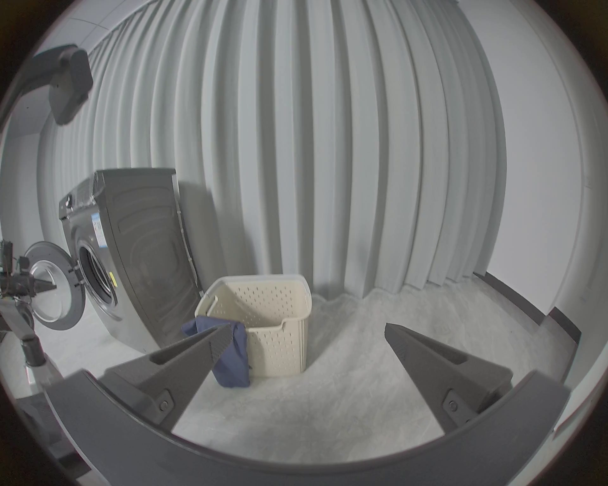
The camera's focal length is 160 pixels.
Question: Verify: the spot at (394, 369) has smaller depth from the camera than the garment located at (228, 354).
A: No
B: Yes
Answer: A: No

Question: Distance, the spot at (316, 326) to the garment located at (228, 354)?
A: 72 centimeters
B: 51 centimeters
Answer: B: 51 centimeters

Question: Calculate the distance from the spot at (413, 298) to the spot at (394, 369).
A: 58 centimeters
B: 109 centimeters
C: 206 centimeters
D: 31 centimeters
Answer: A: 58 centimeters

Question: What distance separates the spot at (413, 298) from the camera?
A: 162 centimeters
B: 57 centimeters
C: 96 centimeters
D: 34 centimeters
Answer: C: 96 centimeters

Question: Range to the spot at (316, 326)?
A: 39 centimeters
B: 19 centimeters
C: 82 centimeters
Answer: C: 82 centimeters

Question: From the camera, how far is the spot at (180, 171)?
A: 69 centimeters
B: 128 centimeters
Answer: A: 69 centimeters

